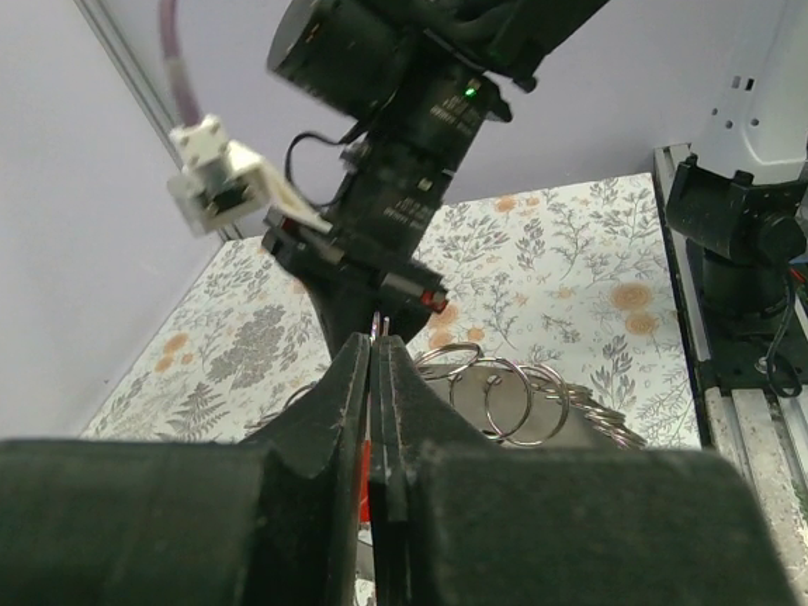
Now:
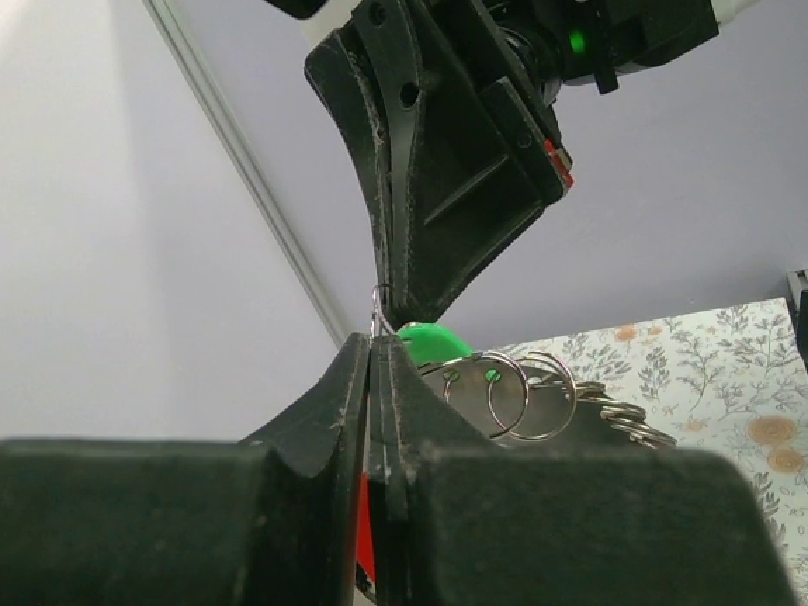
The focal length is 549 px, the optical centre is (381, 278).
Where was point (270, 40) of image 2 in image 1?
out of view
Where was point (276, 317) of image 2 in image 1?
[133, 180]
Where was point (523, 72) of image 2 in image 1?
moved
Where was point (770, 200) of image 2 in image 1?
[652, 73]
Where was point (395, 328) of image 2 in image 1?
moved
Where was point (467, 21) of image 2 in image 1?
moved
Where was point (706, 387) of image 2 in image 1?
[576, 257]
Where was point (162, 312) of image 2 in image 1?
out of view
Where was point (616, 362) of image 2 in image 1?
[495, 232]
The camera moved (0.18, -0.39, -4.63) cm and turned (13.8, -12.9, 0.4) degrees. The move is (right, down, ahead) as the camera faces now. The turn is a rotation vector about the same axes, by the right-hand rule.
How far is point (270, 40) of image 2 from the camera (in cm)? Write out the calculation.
Same point in image 1: out of view, so can't triangulate
Depth ≈ 87.1 cm
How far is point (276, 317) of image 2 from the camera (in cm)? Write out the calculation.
Same point in image 1: (133, 180)
Lens distortion: small
Without the rotation = (133, 180) rotated by (-13.8, 12.9, -0.4) degrees = (273, 317)
Shift in x = 273 - 276 = -3 px, too small to triangulate
Depth ≈ 98.1 cm
